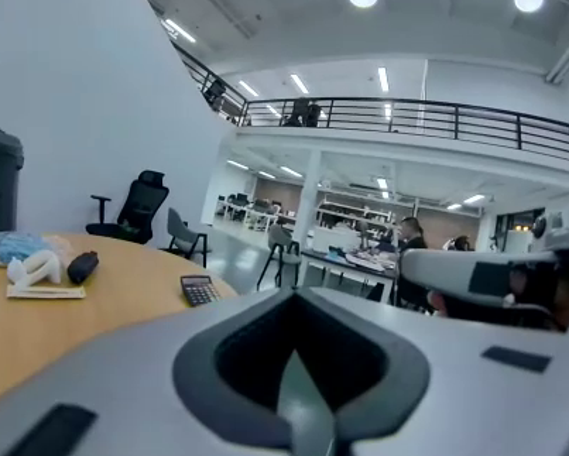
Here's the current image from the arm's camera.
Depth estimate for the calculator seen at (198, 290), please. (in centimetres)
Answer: 71.8 cm
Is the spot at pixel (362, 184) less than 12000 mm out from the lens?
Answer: yep
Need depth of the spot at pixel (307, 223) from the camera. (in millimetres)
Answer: 3991 mm
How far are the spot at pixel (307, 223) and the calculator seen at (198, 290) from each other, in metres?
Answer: 3.363 m
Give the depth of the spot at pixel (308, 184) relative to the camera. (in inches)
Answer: 154.4 in
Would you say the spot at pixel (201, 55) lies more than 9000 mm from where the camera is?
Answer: nope
